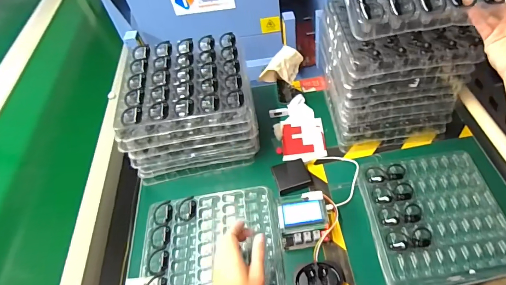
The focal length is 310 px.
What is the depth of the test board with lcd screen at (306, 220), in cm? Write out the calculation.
Opposite edges: (303, 193), (303, 248)
Physical span ≈ 11.1 cm
Span in the image = 248 - 193 = 55 px
Distance = focal length * physical span / span in the image = 310 * 11.1 / 55 = 62.6 cm
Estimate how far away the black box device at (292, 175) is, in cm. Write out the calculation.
Opposite edges: (276, 184), (309, 172)
Physical span ≈ 8.0 cm
Span in the image = sqrt((309 - 276)^2 + (184 - 172)^2) = 35 px
Distance = focal length * physical span / span in the image = 310 * 8.0 / 35 = 70.9 cm
